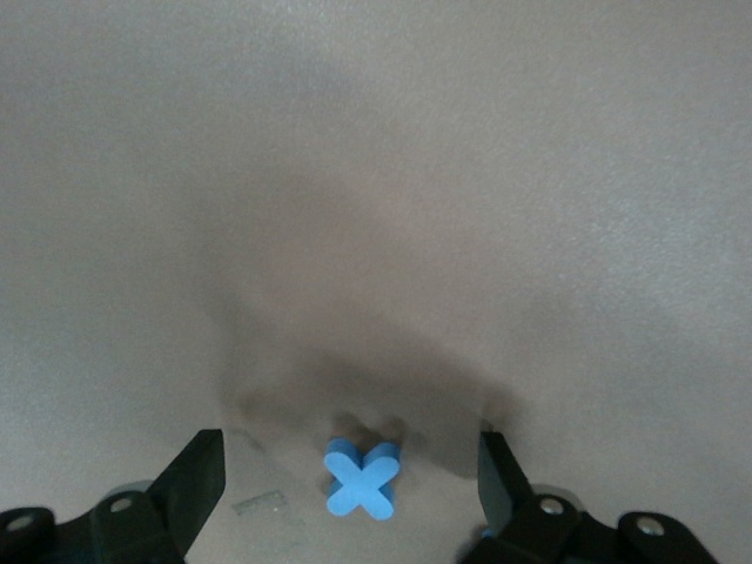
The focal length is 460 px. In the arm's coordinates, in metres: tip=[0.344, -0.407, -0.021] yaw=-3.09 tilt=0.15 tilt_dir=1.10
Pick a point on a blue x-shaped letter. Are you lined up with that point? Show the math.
Blue x-shaped letter: pixel (361, 479)
Going straight down, the gripper lands at: (351, 459)
Error right in the image: about 0.006 m
Error up in the image: about 0.006 m (measured parallel to the ground, though from here the point appears below the landing spot)
Image right, in the arm's axes = (cos(yaw), sin(yaw)) = (cos(-3.09), sin(-3.09)) = (-0.999, -0.052)
Image up, in the arm's axes = (-sin(yaw), cos(yaw)) = (0.052, -0.999)
Move = error right * image right + error up * image up = 0.006 * (-0.999, -0.052) + 0.006 * (0.052, -0.999) = (-0.006, -0.006) m
New position = tip + move = (0.344, -0.407) + (-0.006, -0.006) = (0.338, -0.413) m
Length of the move = sqrt((-0.006)^2 + (-0.006)^2) = 0.008 m
Lined up (within 0.02 m)? 0.008 < 0.02, so yes
